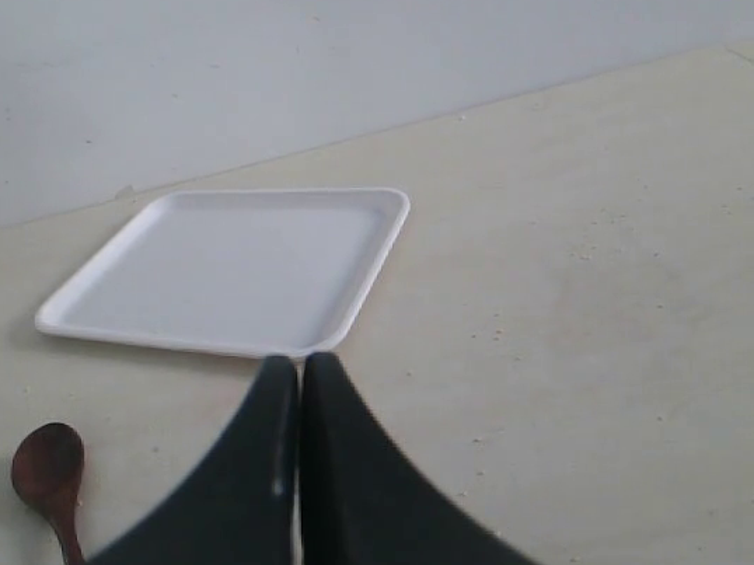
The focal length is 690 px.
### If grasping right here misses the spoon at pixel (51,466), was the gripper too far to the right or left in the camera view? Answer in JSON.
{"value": "right"}

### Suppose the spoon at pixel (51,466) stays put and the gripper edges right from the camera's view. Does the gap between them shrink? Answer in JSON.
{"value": "no"}

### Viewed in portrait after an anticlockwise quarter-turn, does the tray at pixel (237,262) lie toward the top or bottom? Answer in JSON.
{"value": "bottom"}

